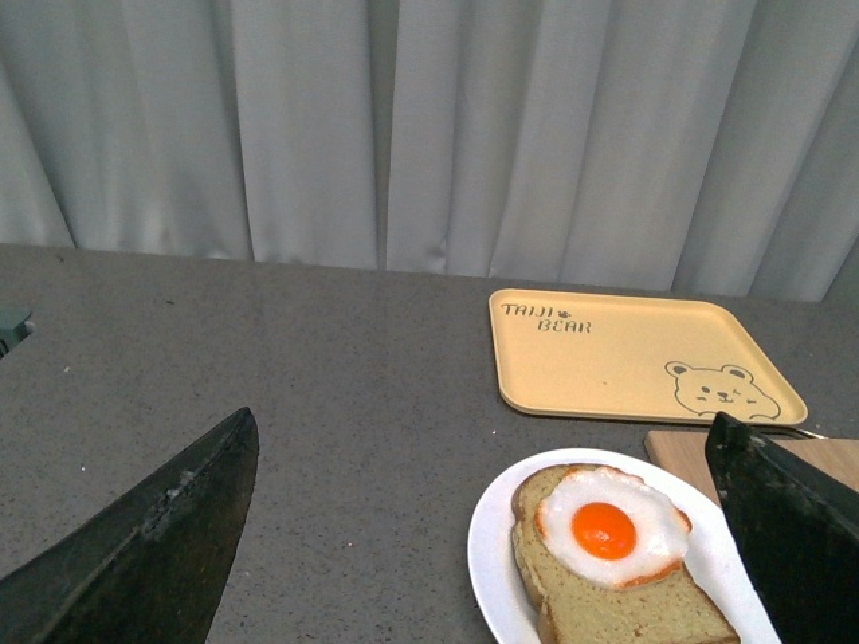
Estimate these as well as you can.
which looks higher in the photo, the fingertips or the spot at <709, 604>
In the photo, the fingertips appear higher than the spot at <709, 604>.
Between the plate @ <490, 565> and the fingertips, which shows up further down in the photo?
In the photo, the plate @ <490, 565> appears further down.
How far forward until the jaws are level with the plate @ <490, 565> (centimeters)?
Approximately 14.7 centimeters.
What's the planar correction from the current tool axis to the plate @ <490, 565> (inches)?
It's 1.2 inches right and 9.6 inches down in the gripper's frame.
